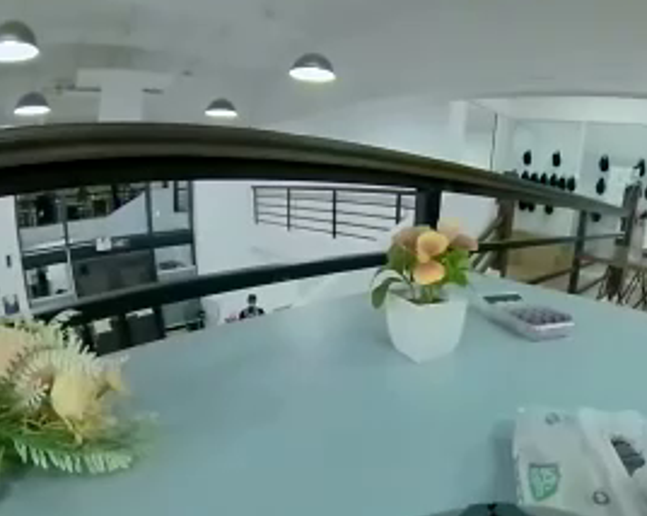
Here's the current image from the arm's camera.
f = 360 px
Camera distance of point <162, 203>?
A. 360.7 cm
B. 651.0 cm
B.
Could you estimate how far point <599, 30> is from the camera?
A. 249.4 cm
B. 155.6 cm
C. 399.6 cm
A.
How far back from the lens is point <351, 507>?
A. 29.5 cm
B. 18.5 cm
B.
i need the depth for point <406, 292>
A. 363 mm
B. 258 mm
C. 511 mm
A.
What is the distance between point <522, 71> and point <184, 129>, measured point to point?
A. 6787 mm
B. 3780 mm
B.
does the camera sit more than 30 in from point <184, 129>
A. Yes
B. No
B.
